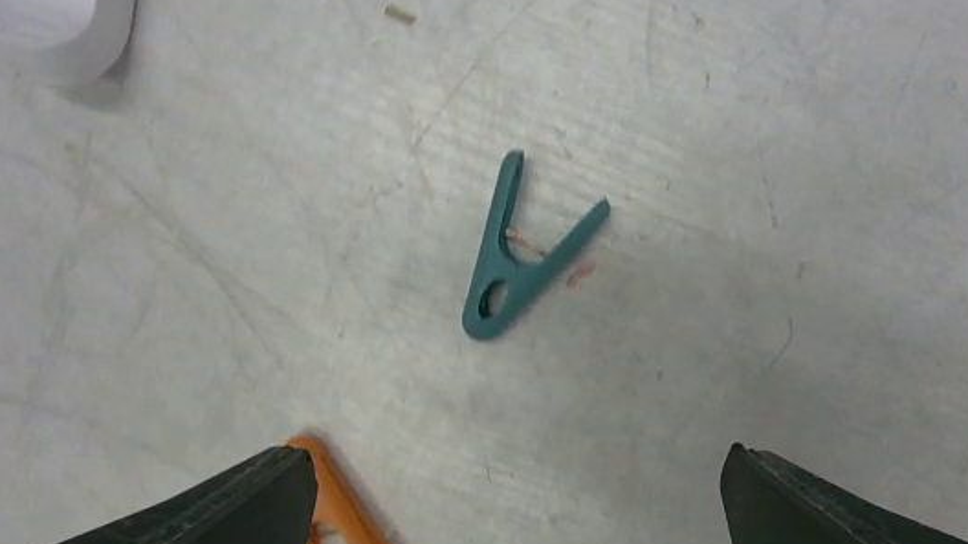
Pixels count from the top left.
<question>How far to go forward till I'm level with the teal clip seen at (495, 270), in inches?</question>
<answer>approx. 3.4 in</answer>
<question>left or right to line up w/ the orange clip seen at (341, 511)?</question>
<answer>left</answer>
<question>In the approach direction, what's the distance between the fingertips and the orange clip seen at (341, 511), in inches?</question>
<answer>approx. 1.3 in</answer>
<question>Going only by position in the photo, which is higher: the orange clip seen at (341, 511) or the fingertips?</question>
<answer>the fingertips</answer>
